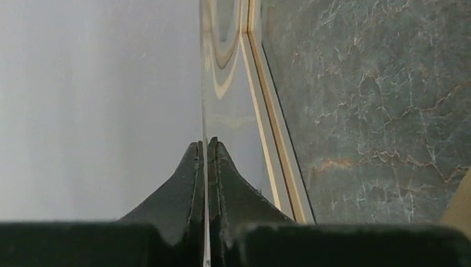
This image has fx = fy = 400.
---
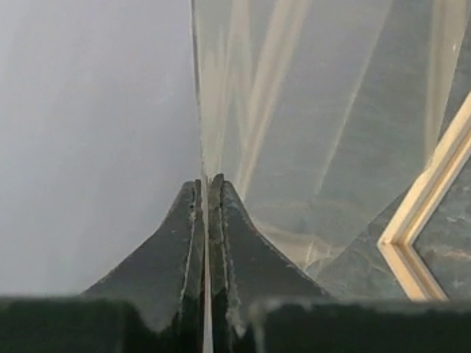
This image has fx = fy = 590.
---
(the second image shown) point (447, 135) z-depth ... 54.5 centimeters.
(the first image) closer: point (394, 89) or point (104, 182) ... Point (394, 89).
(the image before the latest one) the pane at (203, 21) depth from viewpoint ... 54.7 centimeters.
